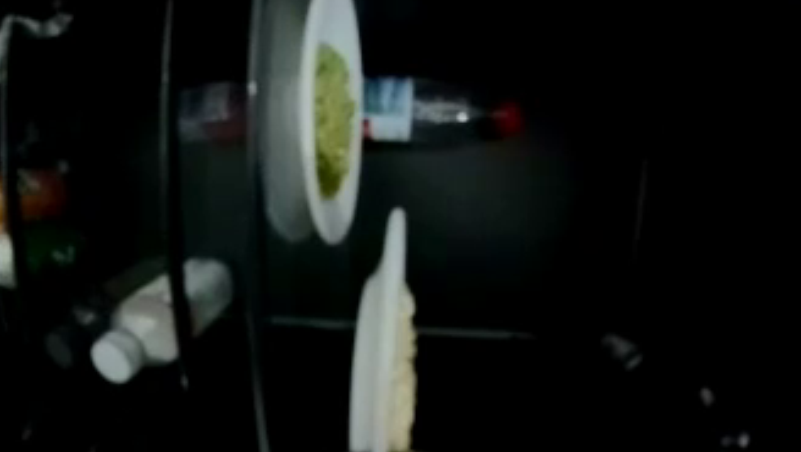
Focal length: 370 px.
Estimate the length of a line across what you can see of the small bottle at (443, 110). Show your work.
Physical size ≈ 5.9 cm
Endpoints: (443, 84), (443, 145)
Size in the image = 145 − 84 = 61 px
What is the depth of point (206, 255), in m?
0.403
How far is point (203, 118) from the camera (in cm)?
33.4
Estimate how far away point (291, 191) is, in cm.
16.1
